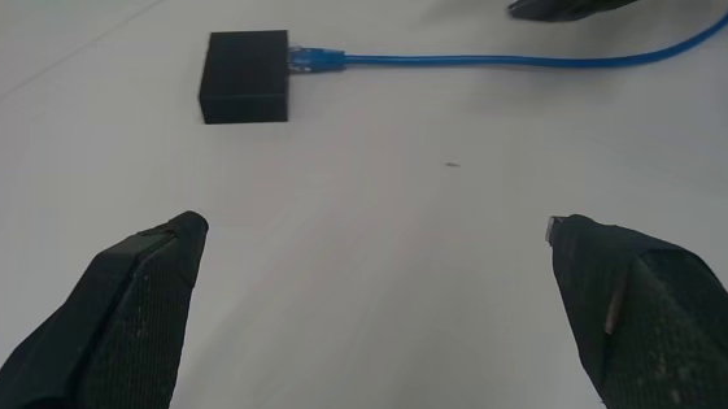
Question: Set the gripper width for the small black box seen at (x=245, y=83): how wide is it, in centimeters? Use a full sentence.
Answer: The small black box seen at (x=245, y=83) has a width of 4.4 cm.

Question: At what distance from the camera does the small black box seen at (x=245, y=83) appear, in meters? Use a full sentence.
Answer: The range from the camera to the small black box seen at (x=245, y=83) is 0.255 m.

